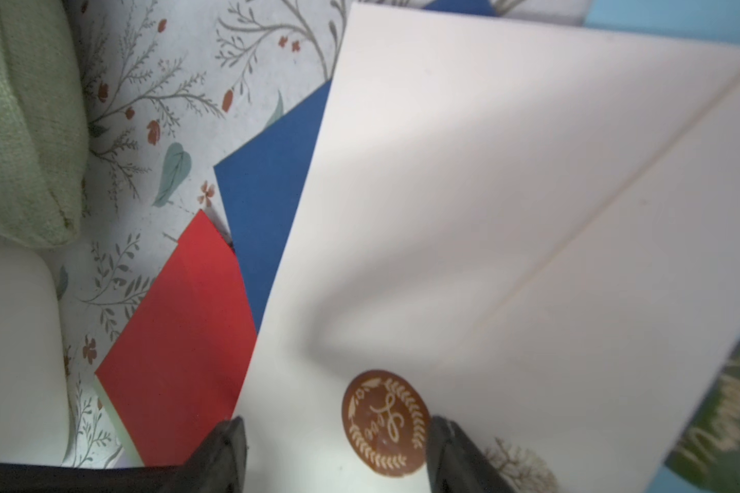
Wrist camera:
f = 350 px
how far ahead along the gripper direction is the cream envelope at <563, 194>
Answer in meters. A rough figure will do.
0.02 m along the approach axis.

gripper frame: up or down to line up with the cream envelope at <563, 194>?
It's up.

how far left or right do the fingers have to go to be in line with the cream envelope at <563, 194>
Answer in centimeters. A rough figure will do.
5 cm to the right, roughly.

